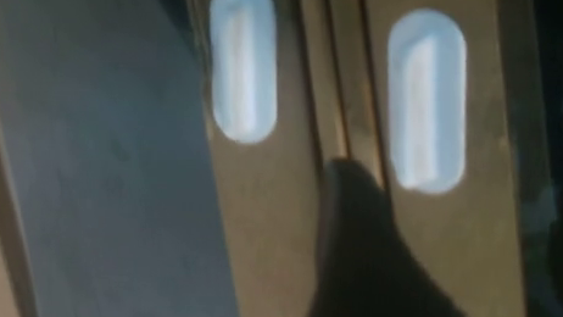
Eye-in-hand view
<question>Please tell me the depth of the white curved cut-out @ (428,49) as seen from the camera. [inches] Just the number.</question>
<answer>5.8</answer>
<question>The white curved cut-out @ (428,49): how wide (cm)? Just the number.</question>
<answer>1.5</answer>
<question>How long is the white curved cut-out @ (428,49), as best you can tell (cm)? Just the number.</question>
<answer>3.9</answer>
